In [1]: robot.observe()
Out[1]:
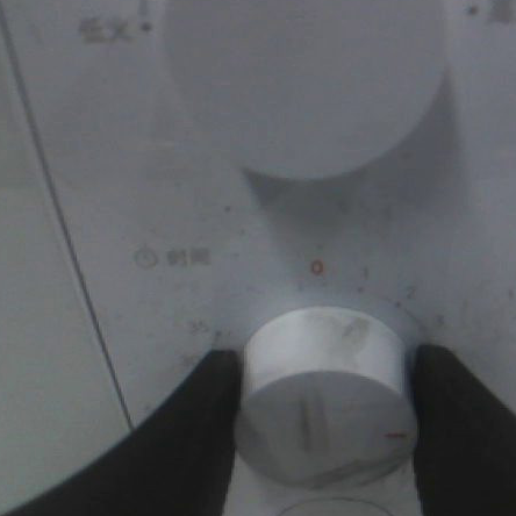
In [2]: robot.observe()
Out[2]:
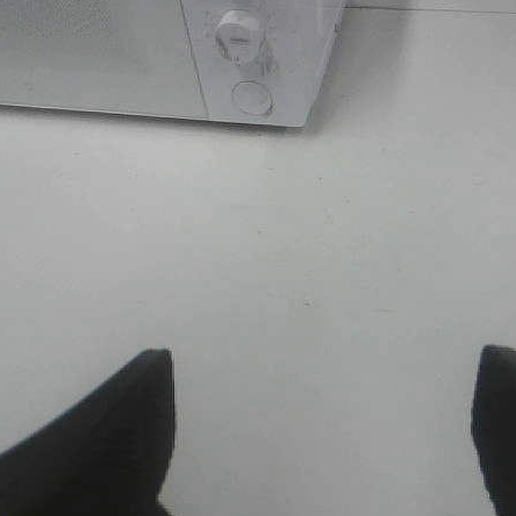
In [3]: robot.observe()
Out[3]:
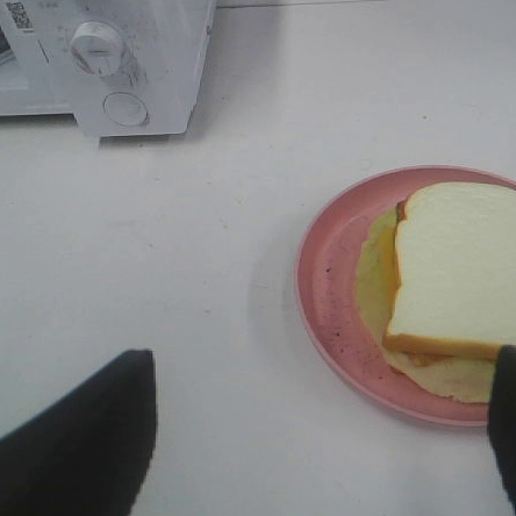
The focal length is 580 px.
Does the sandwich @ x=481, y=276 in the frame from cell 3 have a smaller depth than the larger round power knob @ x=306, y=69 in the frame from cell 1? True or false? false
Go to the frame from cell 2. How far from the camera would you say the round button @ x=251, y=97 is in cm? 51.4
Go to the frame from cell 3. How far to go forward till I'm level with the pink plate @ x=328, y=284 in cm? 27.8
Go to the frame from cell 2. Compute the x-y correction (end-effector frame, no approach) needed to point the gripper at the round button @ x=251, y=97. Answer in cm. 5.4 left, 0.6 up
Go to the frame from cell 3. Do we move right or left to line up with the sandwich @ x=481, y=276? right
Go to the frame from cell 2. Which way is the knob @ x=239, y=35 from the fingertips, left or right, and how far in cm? 5.6 left
